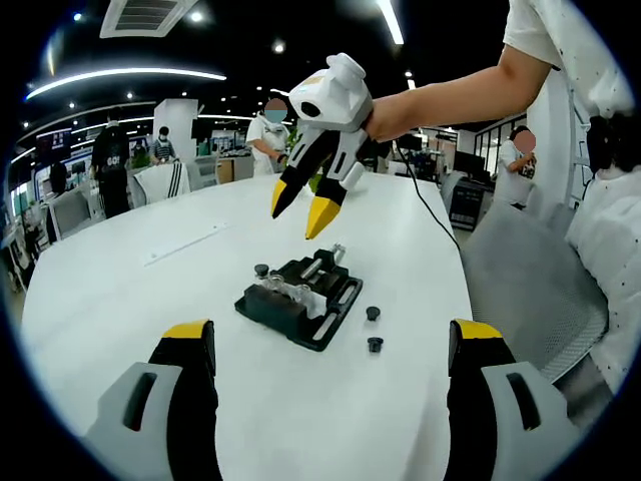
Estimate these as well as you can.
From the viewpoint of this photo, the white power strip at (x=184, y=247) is 44 cm away.
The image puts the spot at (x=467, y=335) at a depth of 8 cm.
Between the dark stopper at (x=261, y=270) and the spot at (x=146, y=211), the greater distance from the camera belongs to the spot at (x=146, y=211).
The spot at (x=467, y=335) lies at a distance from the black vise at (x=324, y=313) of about 19 cm.
